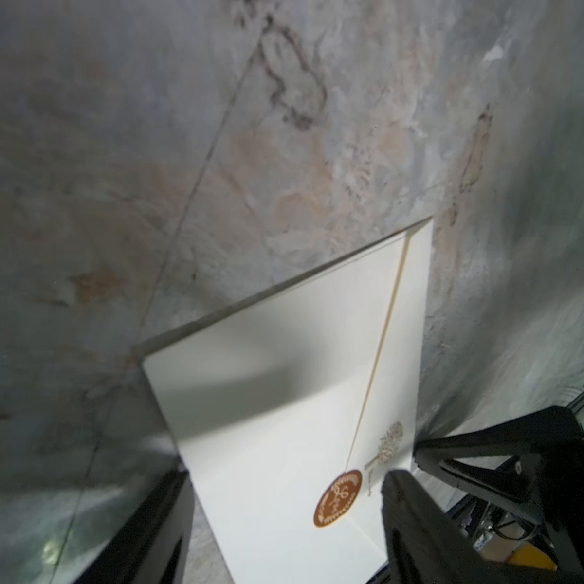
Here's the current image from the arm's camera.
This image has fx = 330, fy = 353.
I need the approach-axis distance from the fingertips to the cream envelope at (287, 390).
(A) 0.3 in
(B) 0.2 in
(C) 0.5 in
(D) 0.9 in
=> D
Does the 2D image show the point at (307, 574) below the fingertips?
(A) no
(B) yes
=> B
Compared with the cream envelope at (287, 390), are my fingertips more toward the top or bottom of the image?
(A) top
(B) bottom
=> B
